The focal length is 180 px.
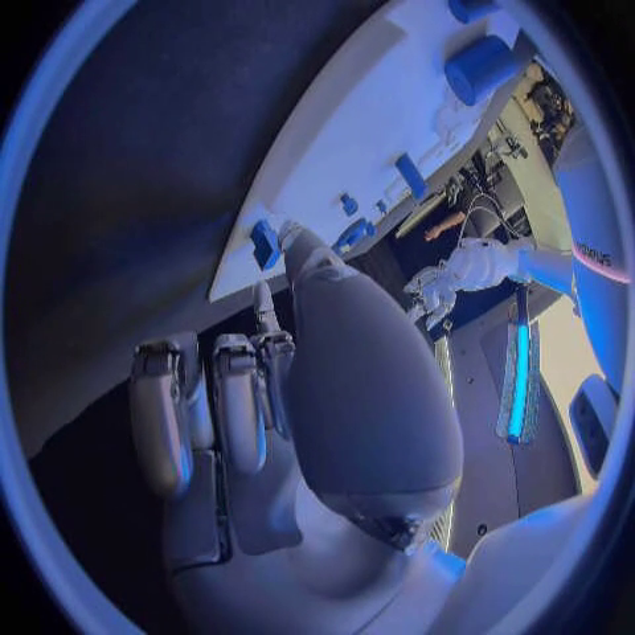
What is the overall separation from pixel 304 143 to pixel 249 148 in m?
0.030

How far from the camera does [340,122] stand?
0.227ft

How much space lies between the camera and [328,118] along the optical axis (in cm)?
6.5

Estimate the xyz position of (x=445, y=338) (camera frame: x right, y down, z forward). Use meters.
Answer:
(2.260, 0.281, 2.540)

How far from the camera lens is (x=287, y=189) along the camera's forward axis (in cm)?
9.2

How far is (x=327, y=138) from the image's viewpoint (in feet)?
0.245

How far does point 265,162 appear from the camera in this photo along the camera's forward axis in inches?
3.40

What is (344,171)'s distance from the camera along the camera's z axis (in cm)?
11.0

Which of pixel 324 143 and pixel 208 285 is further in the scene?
pixel 208 285

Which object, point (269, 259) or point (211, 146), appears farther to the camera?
point (269, 259)

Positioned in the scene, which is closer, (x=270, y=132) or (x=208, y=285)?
(x=270, y=132)

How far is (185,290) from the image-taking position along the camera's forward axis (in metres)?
0.136

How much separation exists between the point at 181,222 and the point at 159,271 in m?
0.038

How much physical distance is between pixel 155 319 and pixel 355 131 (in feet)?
0.654

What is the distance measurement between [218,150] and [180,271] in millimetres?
82

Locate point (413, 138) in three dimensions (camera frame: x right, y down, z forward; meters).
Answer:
(0.093, -0.132, 0.116)

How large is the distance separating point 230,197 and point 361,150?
90 mm

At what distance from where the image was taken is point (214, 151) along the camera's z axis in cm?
6.5

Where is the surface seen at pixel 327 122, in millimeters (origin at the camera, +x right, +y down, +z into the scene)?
(7, -75, 66)

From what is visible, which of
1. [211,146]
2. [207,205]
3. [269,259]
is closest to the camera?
[211,146]

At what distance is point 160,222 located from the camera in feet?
0.236

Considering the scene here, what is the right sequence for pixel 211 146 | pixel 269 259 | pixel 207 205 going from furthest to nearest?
pixel 269 259
pixel 207 205
pixel 211 146

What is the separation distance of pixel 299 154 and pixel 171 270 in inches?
4.25
